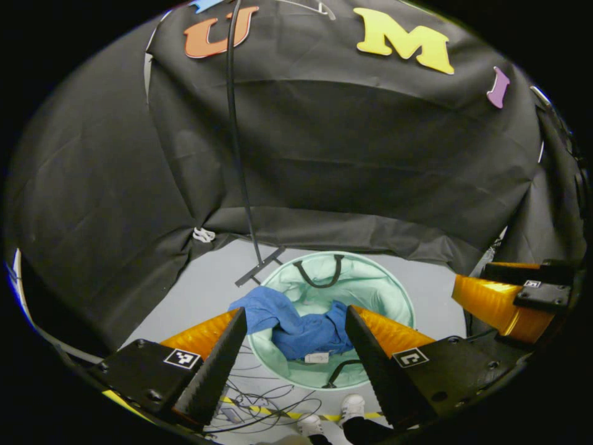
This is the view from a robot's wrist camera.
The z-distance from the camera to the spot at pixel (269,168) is 67.1 cm.
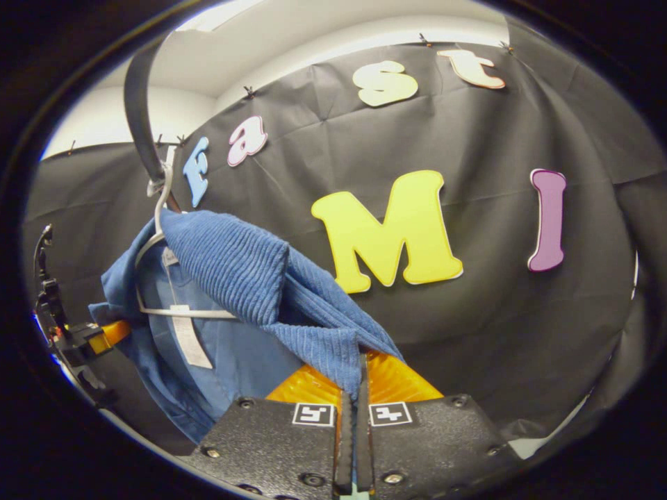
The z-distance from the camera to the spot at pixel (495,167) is 39.3 cm.
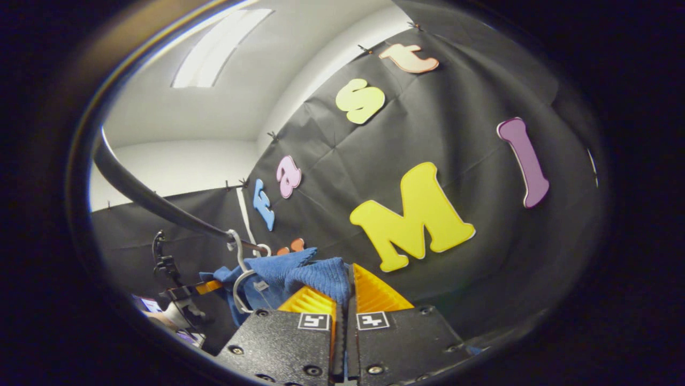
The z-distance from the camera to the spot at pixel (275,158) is 96.6 cm.
